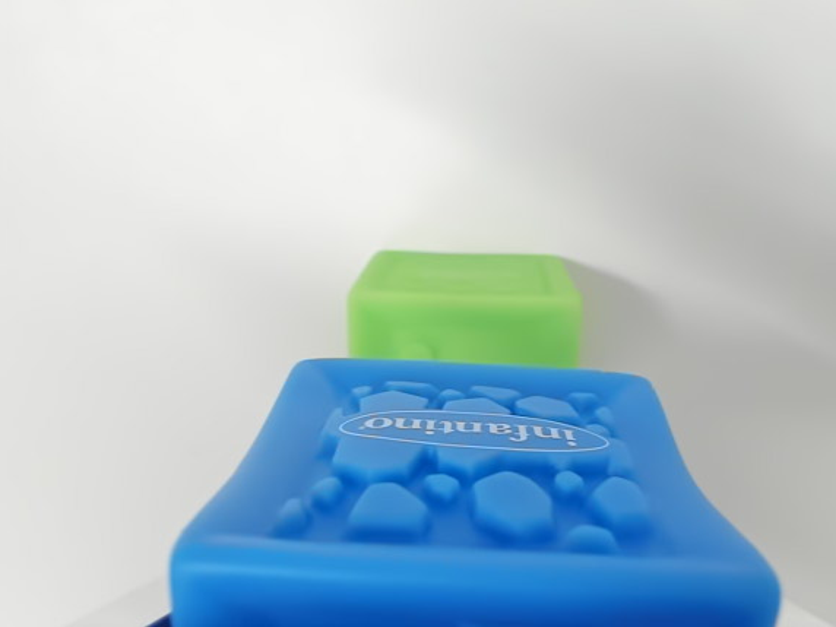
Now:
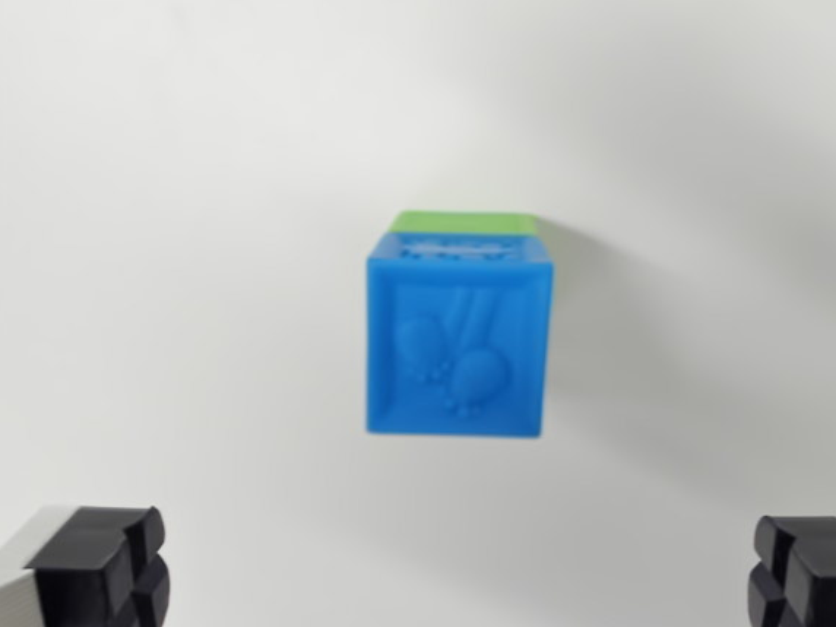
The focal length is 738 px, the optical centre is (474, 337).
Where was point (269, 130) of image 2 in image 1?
[181, 137]
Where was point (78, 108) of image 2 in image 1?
out of view
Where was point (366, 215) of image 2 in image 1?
[324, 258]
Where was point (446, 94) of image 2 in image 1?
[439, 84]
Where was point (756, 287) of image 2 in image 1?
out of view
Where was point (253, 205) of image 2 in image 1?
[162, 243]
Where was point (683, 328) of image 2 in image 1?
[773, 414]
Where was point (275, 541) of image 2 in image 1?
out of view
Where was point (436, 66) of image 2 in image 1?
[424, 43]
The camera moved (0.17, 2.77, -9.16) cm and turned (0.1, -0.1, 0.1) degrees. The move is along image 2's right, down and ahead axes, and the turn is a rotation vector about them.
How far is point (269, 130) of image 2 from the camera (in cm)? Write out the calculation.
Match in image 1: (181, 137)
Lens distortion: small
Corrected for the turn = (181, 137) rotated by (-0.1, 0.1, -0.1) degrees = (182, 139)
Parallax in x = 182 - 269 = -87 px
Pixels from centre = 182 - 474 = -292 px
Depth = (focal length * move right - pixels from centre * move ahead) / parallax = (738 * 0.17 - (-292) * (-9.16)) / (-87) = (125.46 - 2674.72) / (-87) = -2549.26 / (-87) = 29.3 cm
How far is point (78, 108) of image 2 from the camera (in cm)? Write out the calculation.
Match in image 1: out of view, so can't triangulate
Estimated depth ~ 29.3 cm
